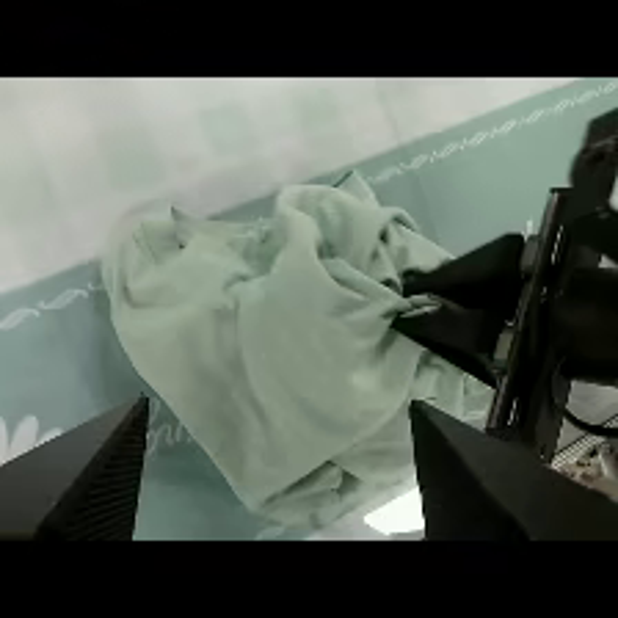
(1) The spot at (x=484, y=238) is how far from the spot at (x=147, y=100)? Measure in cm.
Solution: 31 cm
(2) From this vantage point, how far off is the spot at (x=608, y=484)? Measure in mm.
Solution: 579 mm
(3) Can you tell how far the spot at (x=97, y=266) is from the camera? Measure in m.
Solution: 0.47 m
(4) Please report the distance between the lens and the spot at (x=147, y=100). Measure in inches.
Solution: 19 in
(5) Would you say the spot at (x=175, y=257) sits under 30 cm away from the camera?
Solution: No
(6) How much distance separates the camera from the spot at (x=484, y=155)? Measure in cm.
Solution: 60 cm
